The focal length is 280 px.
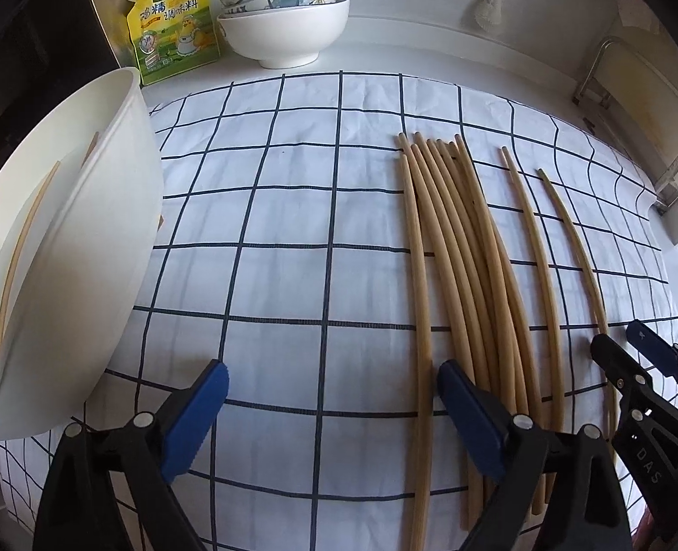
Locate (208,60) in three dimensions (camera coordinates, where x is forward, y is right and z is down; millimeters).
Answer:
(257, -168, -286)

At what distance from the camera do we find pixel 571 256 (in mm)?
141

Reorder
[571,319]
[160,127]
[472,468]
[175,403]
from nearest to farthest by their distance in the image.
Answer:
[175,403] → [472,468] → [571,319] → [160,127]

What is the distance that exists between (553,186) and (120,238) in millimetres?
277

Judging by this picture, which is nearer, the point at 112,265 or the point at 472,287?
the point at 112,265

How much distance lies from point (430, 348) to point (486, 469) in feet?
0.199

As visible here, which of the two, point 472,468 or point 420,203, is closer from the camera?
point 472,468

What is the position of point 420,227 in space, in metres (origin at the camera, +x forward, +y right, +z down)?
(0.144, 0.044, -0.026)

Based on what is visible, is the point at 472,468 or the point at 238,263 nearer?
the point at 472,468

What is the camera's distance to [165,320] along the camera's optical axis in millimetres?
123

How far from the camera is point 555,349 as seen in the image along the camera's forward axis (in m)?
0.113

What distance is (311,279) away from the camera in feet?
0.432

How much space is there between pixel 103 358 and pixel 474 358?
18.0cm

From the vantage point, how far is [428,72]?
0.238 metres

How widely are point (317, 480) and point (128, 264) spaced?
129mm

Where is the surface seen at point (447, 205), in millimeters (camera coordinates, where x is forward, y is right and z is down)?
(147, 61, -40)

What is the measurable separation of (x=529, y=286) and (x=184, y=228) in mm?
202

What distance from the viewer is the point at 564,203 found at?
0.160m

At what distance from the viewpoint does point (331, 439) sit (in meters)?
0.102

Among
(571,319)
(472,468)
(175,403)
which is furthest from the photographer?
(571,319)

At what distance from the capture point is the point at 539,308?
12.7 cm

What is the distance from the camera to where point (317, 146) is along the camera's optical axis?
0.170 m

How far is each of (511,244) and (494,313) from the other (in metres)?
0.052
